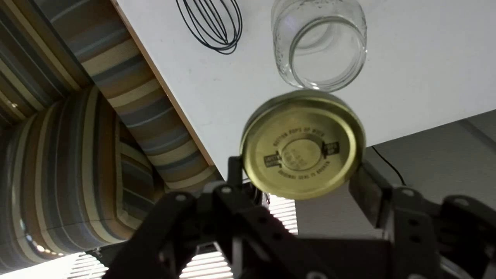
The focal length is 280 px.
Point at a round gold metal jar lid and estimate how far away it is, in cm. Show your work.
Pixel: (303, 138)
Edges: (285, 94), (319, 195)
Apparent span = sqrt((319 - 285)**2 + (195 - 94)**2) = 107 px
Actual span ~ 6.0 cm
Distance from the camera = focal length * actual span / apparent span = 280 * 6.0 / 107 = 15.7 cm
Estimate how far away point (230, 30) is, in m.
0.384
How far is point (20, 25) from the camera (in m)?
0.631
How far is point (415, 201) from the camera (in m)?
0.116
